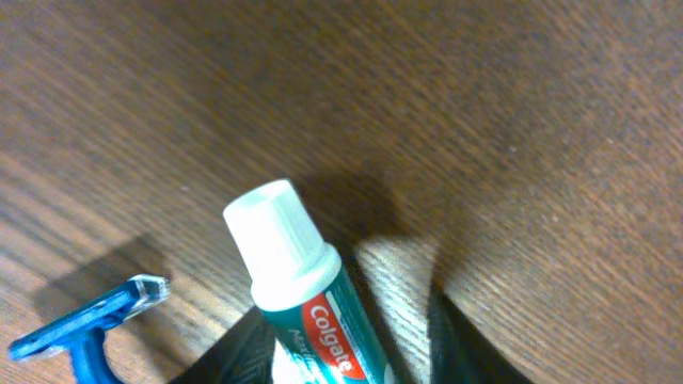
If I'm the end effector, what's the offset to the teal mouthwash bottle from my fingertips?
Left by 0.7cm, up by 1.9cm, back by 1.3cm
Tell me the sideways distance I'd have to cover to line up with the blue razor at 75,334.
Left by 6.7cm
